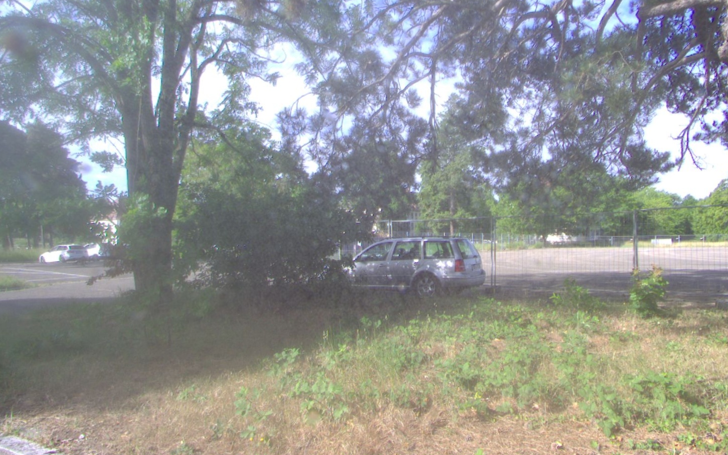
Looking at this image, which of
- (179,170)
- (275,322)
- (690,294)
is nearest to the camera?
(275,322)

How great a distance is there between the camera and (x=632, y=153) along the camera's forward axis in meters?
10.9

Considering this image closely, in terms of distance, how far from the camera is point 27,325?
7.57 metres

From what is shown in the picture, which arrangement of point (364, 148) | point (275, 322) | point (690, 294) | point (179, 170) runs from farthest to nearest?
1. point (690, 294)
2. point (179, 170)
3. point (364, 148)
4. point (275, 322)

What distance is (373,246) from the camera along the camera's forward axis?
12210mm

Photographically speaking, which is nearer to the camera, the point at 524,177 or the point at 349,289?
the point at 349,289

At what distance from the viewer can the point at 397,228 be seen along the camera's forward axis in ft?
49.9

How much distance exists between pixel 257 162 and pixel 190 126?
5.42 feet

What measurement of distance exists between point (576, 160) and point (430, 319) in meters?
6.38

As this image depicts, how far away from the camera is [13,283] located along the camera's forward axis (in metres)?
17.9

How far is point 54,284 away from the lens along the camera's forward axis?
61.1ft

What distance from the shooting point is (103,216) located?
17.3ft

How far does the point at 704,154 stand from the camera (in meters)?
9.57

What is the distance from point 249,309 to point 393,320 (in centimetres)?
311

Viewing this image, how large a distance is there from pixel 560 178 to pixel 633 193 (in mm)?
1999

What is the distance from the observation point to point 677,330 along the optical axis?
6.13m

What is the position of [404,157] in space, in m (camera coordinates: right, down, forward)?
(0.74, -1.20, 8.86)

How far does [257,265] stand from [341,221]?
1643mm

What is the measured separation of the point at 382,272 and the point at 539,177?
14.3 ft

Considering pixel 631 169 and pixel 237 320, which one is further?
pixel 631 169

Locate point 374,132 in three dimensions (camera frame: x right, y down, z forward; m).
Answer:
(0.20, -1.69, 9.11)

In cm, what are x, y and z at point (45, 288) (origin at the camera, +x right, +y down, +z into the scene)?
(-1073, 197, 1708)
